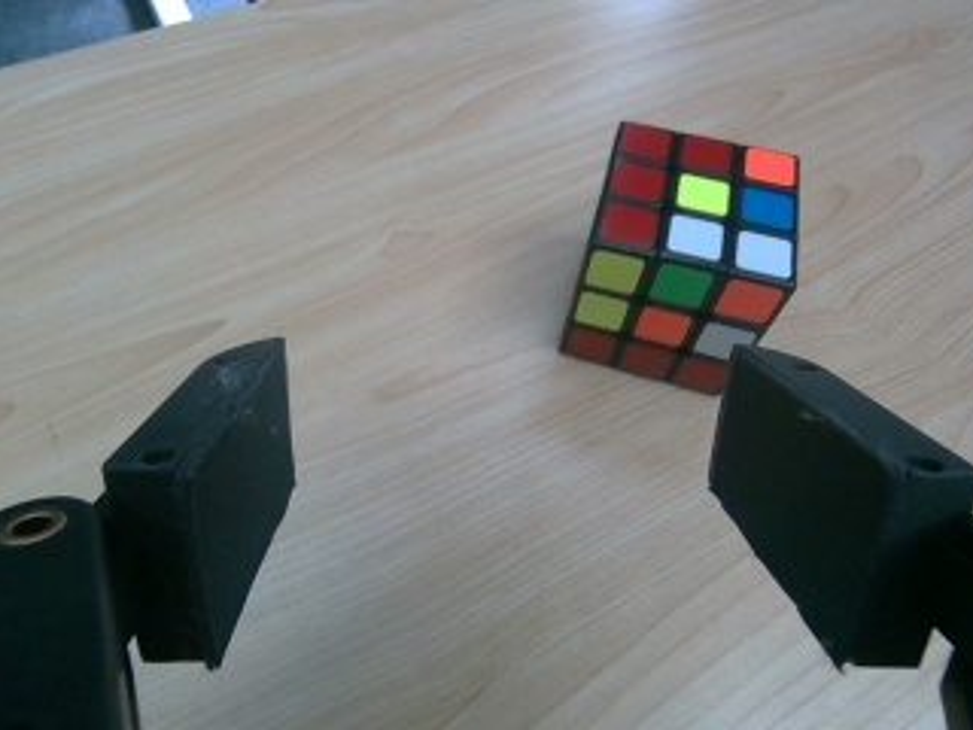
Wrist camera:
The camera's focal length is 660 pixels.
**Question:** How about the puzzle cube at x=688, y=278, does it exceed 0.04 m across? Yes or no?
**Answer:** yes

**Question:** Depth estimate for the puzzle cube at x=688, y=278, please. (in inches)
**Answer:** approximately 7.1 in

